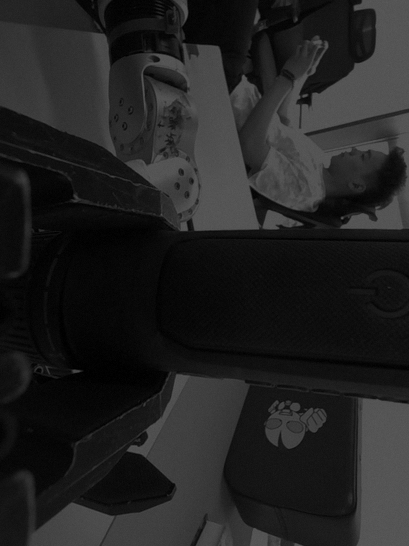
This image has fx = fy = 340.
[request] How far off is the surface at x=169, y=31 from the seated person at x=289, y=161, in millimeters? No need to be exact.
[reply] 1070 millimeters
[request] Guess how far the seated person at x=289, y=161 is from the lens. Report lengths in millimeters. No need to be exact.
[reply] 1218 millimeters
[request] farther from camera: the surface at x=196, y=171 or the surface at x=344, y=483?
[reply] The surface at x=344, y=483
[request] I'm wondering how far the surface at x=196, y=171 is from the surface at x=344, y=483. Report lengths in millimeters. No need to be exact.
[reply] 464 millimeters
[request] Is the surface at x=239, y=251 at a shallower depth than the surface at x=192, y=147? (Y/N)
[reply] Y
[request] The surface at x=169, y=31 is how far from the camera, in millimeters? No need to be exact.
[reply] 229 millimeters
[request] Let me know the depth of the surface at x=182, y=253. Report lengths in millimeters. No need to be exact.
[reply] 70 millimeters
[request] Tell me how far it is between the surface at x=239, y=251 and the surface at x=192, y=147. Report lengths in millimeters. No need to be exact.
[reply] 220 millimeters
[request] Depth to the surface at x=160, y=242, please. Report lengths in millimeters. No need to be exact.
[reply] 73 millimeters
